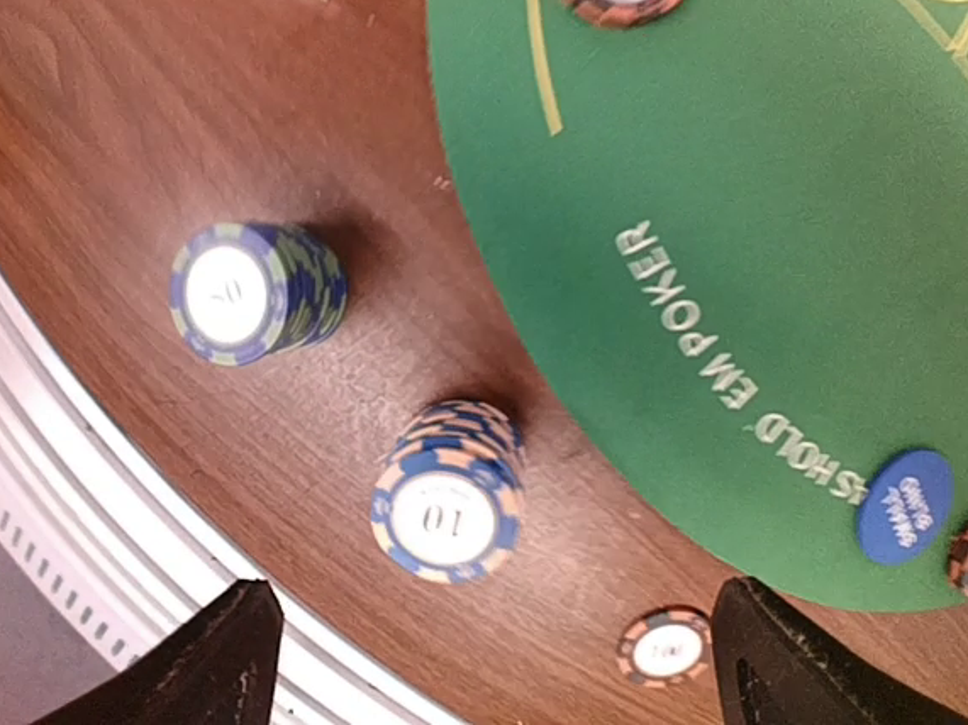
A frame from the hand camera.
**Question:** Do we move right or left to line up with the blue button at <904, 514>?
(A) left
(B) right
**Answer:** B

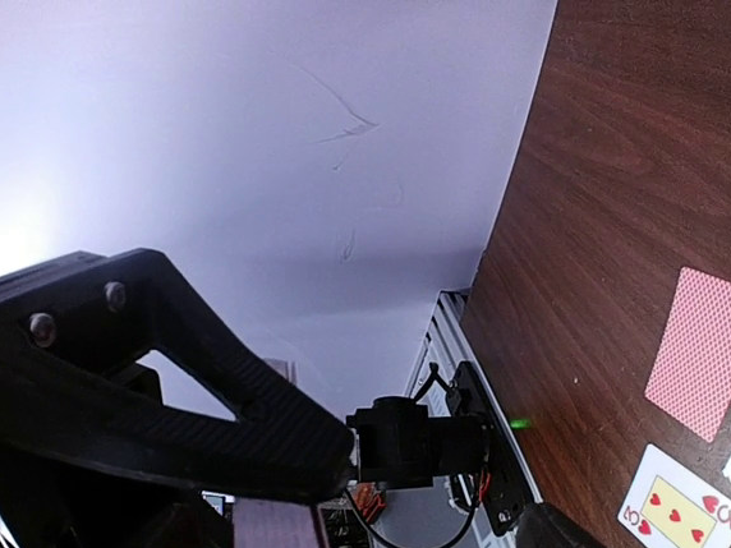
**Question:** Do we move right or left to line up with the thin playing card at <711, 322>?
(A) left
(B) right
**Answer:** B

